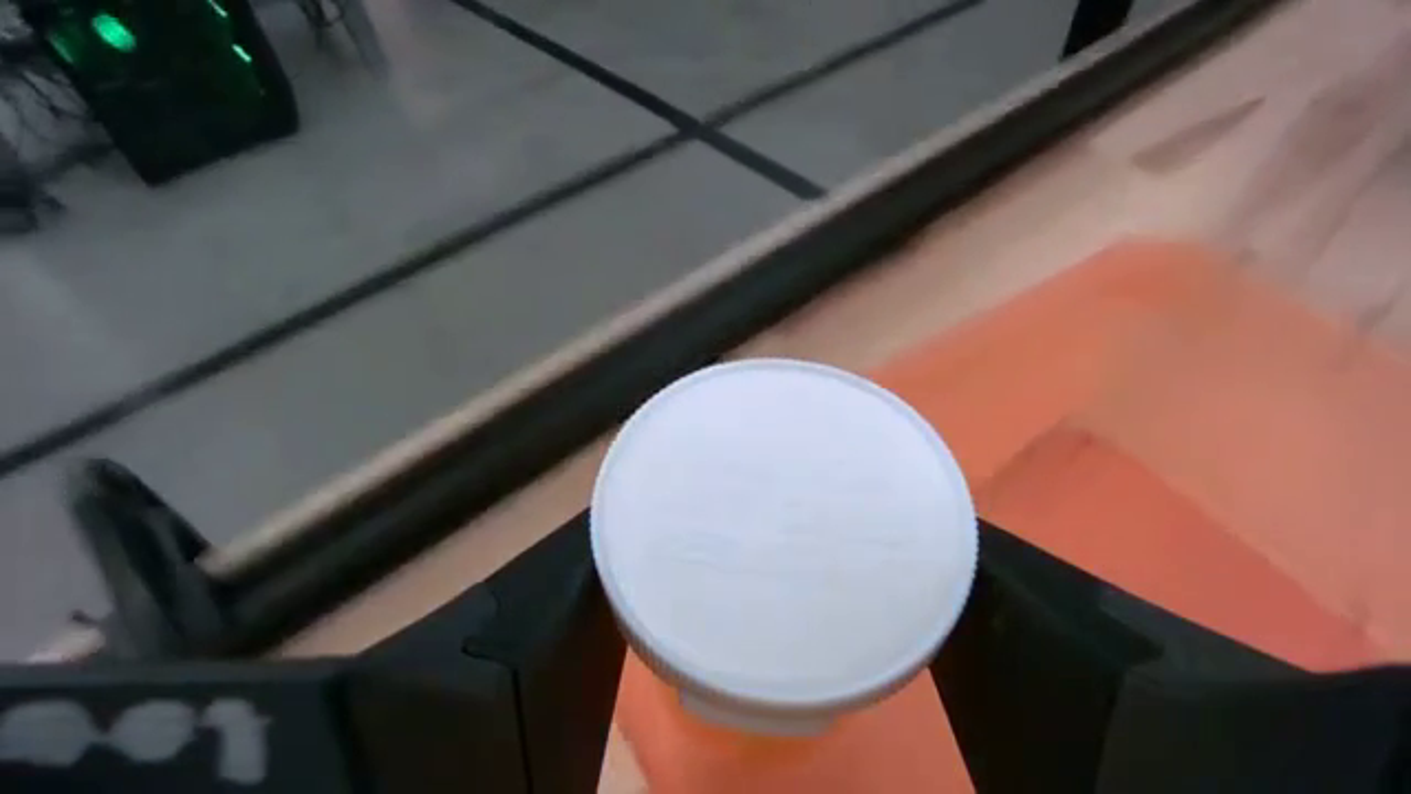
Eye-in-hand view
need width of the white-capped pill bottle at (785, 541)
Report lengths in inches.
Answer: 1.8 inches
